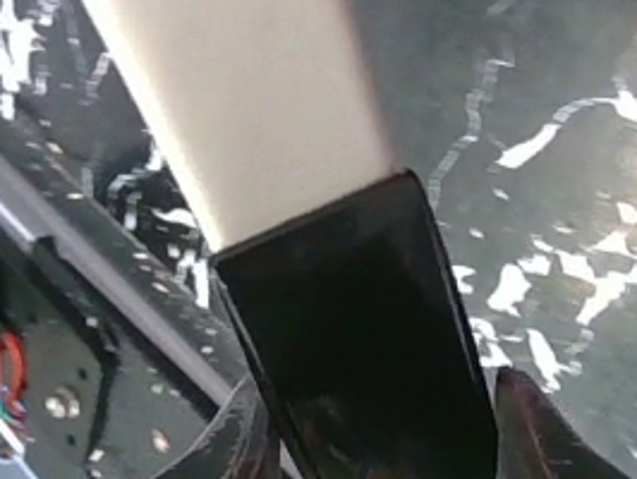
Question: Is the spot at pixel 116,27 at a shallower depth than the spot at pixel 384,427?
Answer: Yep.

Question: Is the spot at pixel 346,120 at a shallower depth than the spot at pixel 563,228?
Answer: Yep.

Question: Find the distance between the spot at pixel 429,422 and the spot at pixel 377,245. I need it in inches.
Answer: 1.1 in.

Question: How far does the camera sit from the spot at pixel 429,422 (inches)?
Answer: 5.2 in.

